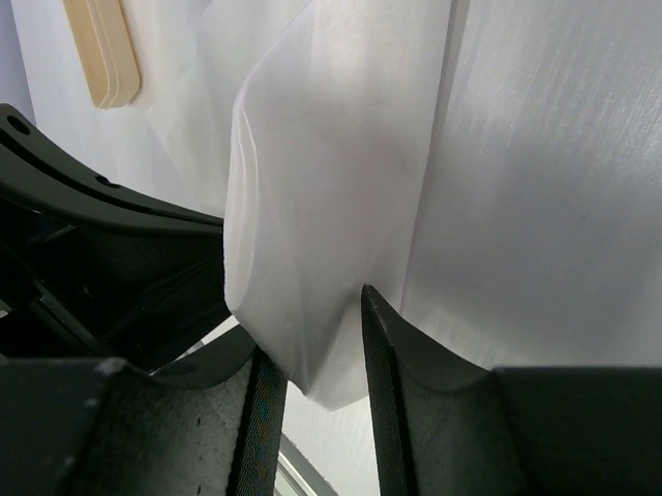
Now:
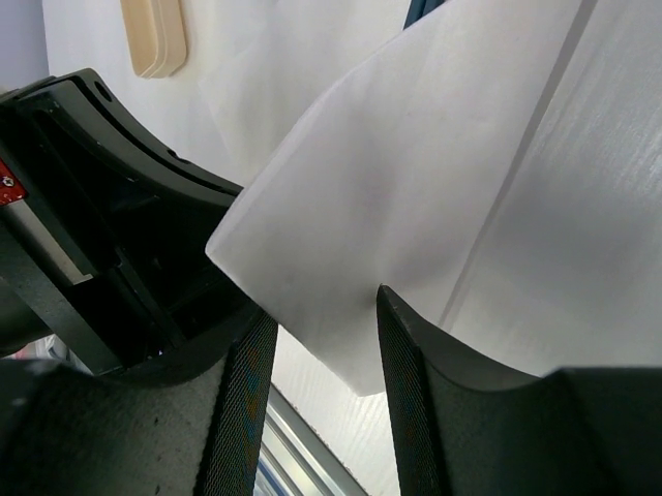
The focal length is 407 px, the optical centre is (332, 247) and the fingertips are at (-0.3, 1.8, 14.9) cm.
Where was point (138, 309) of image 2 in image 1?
[70, 340]
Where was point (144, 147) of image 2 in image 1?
[63, 176]
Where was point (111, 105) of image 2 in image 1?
[26, 138]
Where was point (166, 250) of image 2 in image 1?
[96, 278]
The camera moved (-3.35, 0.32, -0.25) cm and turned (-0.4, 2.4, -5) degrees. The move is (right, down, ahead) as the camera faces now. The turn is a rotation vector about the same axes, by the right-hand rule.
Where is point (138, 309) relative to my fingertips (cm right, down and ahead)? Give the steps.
In image 1: (70, 340)
Lens distortion: small
Without the rotation = (70, 340) rotated by (0.4, -2.4, 5) degrees = (38, 315)
Disparity in x = 38 - 138 = -100 px
Pixels from centre = 38 - 332 = -294 px
Depth = (focal length × move right - pixels from centre × move ahead) / disparity = (407 × (-3.35) - (-294) × (-0.25)) / (-100) = (-1363.45 - 73.5) / (-100) = -1436.95 / (-100) = 14.4 cm
Right of the camera = (x - centre x) × depth / focal length = (138 - 332) × 14.4 / 407 = -6.9 cm
Down from the camera = (y - centre y) × depth / focal length = (309 - 247) × 14.4 / 407 = 2.2 cm
From the fingertips = (right, down, depth) - fingertips = (-6.9, 2.2, 14.4) - (-0.3, 1.8, 14.9) = (-6.6, 0.4, -0.5) cm
If I closed now, would that point be between the fingertips? no
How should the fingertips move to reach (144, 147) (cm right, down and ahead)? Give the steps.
In image 1: (63, 176)
Lens distortion: small
Without the rotation = (63, 176) rotated by (0.4, -2.4, 5) degrees = (45, 146)
Disparity in x = 45 - 144 = -99 px
Pixels from centre = 45 - 332 = -287 px
Depth = (focal length × move right - pixels from centre × move ahead) / disparity = (407 × (-3.35) - (-287) × (-0.25)) / (-99) = (-1363.45 - 71.75) / (-99) = -1435.2 / (-99) = 14.5 cm
Right of the camera = (x - centre x) × depth / focal length = (144 - 332) × 14.5 / 407 = -6.7 cm
Down from the camera = (y - centre y) × depth / focal length = (147 - 247) × 14.5 / 407 = -3.6 cm
From the fingertips = (right, down, depth) - fingertips = (-6.7, -3.6, 14.5) - (-0.3, 1.8, 14.9) = (-6.4, -5.4, -0.4) cm
If I closed now, would that point be between the fingertips? no
